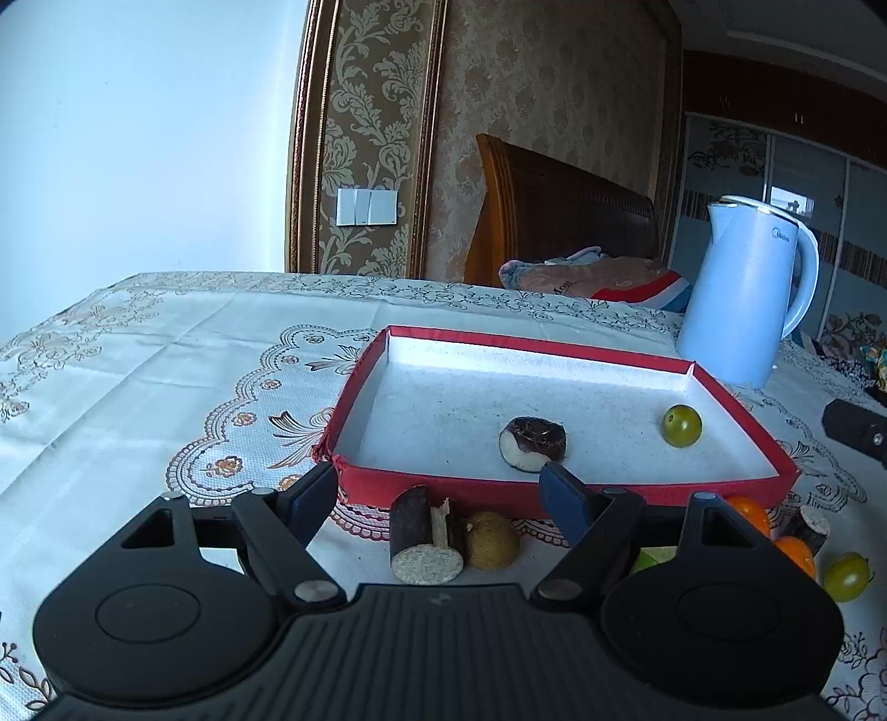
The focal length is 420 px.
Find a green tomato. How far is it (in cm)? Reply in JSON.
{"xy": [682, 424], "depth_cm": 27.7}
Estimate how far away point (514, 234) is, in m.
1.262
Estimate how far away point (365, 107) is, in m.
0.835
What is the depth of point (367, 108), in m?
0.842
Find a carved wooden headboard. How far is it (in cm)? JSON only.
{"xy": [543, 208], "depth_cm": 137.7}
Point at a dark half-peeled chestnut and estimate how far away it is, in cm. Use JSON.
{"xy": [531, 441], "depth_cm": 24.4}
